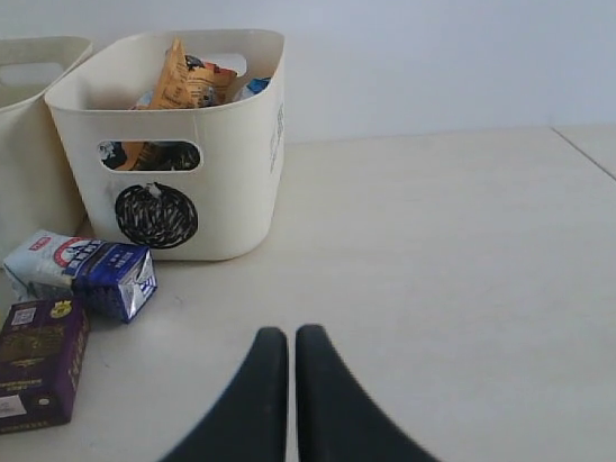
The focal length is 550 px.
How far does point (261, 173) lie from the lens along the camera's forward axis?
466 millimetres

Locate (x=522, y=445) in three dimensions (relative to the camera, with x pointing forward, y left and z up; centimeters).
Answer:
(32.5, -12.2, -12.2)

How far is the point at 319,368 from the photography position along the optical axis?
0.315ft

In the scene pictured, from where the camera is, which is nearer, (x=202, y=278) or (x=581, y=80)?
(x=202, y=278)

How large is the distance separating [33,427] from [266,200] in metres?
0.253

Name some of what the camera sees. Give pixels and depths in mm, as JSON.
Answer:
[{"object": "circle bin", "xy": [218, 138], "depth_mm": 407}, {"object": "white-blue carton", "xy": [82, 273], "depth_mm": 398}]

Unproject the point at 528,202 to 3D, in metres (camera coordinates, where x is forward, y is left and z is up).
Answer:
(0.557, -0.218, 0.028)

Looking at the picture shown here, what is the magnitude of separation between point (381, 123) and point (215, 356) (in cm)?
41.0

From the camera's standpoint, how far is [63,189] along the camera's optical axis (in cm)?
47.6

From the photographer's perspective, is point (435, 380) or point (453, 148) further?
point (453, 148)

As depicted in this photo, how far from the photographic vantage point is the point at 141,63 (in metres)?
0.591

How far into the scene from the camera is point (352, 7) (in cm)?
60.9

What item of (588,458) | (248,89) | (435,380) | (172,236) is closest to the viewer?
(588,458)

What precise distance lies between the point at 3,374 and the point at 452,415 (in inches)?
10.73

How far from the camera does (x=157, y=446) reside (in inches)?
12.97

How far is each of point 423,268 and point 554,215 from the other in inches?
6.23

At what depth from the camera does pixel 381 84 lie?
26.17 inches

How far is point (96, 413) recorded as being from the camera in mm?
351
